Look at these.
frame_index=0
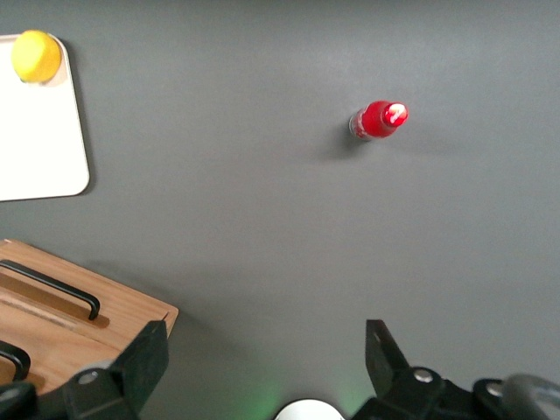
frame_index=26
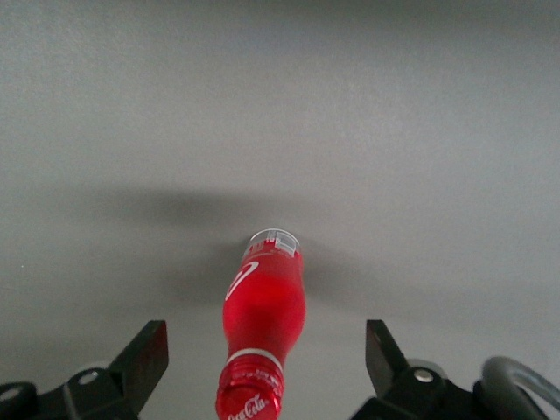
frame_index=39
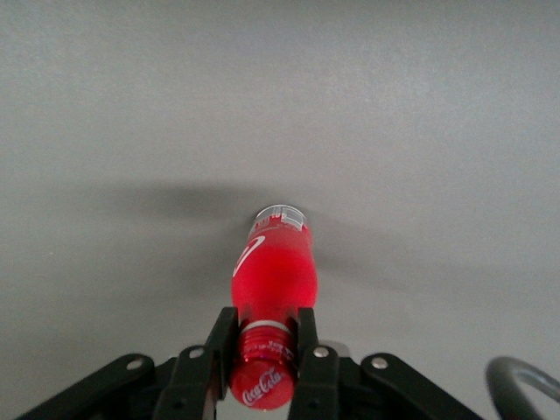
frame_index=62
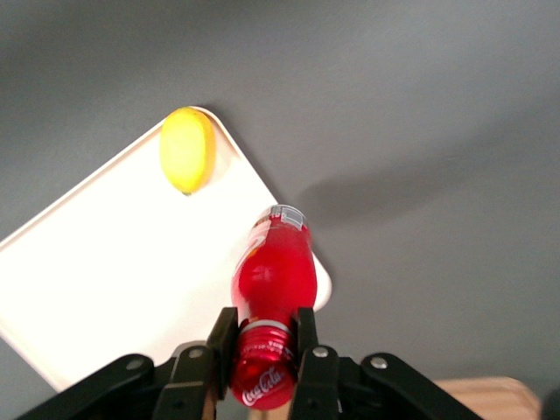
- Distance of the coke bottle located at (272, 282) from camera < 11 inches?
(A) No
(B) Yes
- (B) Yes
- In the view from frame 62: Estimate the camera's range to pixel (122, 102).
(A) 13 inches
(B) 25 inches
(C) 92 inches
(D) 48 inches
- (A) 13 inches
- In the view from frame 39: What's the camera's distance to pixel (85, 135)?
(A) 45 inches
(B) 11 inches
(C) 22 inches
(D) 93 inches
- (B) 11 inches
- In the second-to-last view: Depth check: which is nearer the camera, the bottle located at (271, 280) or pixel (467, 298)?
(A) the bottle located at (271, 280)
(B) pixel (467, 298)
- (A) the bottle located at (271, 280)
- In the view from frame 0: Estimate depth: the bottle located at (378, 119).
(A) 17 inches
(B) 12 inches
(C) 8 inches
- (A) 17 inches
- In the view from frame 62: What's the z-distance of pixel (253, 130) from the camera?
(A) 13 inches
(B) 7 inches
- (A) 13 inches
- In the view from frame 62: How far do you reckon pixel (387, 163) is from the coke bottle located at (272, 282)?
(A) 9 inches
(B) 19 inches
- (A) 9 inches
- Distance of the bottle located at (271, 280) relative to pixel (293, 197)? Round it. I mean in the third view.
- 5 inches
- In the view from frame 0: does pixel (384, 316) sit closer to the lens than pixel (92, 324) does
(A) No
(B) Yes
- (A) No
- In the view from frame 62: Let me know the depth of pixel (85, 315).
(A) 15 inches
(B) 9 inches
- (A) 15 inches
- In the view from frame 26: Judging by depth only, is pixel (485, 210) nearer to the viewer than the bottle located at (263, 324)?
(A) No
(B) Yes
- (A) No
